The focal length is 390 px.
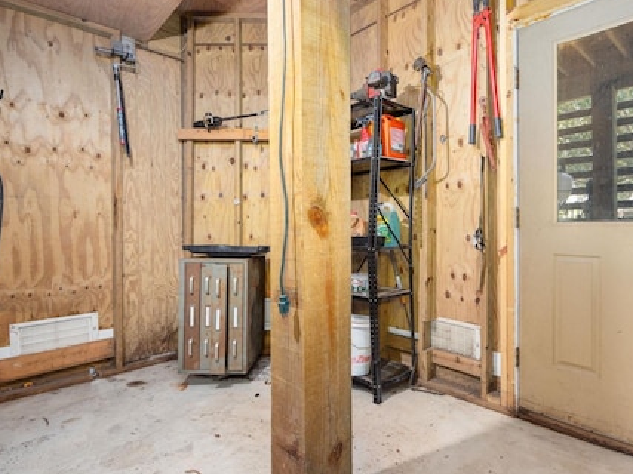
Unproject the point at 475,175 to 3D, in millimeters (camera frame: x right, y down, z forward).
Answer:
(961, -370, 2250)

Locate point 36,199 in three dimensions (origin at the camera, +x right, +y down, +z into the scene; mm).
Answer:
(-1755, -249, 2779)

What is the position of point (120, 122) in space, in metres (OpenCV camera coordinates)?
(-1.36, -0.83, 3.00)

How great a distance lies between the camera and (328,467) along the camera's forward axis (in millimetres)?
1295

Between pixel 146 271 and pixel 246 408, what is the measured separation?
1.41 meters

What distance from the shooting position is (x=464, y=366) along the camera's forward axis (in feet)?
7.63

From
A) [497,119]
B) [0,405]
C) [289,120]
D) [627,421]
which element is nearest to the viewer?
[289,120]

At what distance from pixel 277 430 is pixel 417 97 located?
2171 mm

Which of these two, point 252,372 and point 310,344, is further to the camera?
point 252,372

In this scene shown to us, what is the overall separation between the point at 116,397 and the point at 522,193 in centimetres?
263

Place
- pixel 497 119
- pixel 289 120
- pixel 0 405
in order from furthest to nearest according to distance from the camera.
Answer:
pixel 0 405 → pixel 497 119 → pixel 289 120

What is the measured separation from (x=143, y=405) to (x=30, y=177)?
1.60 metres

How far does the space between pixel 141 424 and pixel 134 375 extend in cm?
82

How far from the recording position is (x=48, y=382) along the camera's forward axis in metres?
2.80

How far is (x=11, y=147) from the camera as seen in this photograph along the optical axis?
2697 mm

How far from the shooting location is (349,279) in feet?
4.42

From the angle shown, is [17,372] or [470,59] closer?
[470,59]

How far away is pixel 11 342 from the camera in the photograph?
2.71m

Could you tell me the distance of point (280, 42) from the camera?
1247 millimetres

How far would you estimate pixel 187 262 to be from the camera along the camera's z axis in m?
2.72

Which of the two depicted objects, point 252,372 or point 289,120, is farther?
point 252,372

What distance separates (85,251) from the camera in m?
2.95

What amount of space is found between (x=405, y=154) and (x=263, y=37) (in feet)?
5.48
